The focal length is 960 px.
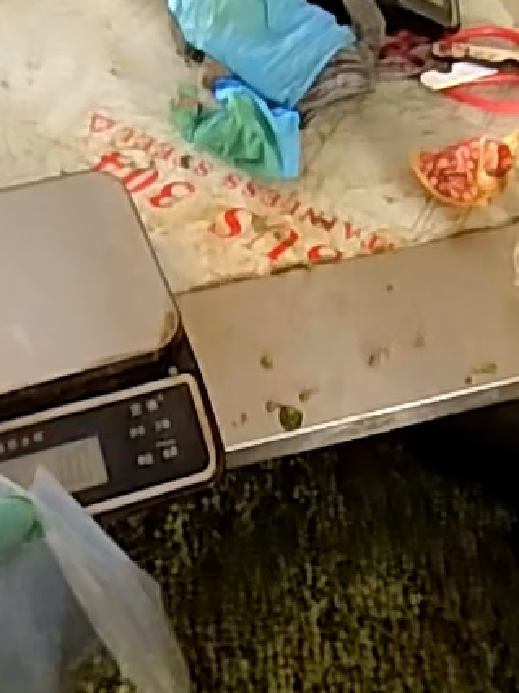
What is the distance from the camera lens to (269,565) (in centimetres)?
61.8

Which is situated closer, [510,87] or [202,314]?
[202,314]

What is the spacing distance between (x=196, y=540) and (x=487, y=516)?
8.10 inches

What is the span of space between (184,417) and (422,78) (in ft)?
1.21

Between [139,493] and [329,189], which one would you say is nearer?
[139,493]

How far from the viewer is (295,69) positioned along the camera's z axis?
685mm

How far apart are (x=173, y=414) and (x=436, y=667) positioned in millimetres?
226

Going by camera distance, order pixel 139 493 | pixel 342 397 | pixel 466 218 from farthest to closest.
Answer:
1. pixel 466 218
2. pixel 342 397
3. pixel 139 493

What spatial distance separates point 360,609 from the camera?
0.60 m

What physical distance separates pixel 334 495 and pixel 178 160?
262 mm

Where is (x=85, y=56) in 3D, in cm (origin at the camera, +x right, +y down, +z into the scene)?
(-13.7, -22.9, 73.9)

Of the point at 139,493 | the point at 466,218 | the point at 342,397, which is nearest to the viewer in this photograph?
the point at 139,493

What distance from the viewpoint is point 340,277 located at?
25.17 inches

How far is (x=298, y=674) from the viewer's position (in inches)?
22.00

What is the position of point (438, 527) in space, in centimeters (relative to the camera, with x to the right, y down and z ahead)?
(12.2, 12.3, 67.2)

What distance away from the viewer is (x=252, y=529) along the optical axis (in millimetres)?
640

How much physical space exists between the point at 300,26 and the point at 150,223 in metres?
0.19

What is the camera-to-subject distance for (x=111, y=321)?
1.783 feet

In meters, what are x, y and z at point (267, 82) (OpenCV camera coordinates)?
(0.006, -0.193, 0.689)

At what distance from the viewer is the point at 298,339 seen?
0.61 metres

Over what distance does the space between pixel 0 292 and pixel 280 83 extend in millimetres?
268

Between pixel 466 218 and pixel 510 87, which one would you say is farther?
pixel 510 87

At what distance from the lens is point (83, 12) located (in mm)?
768
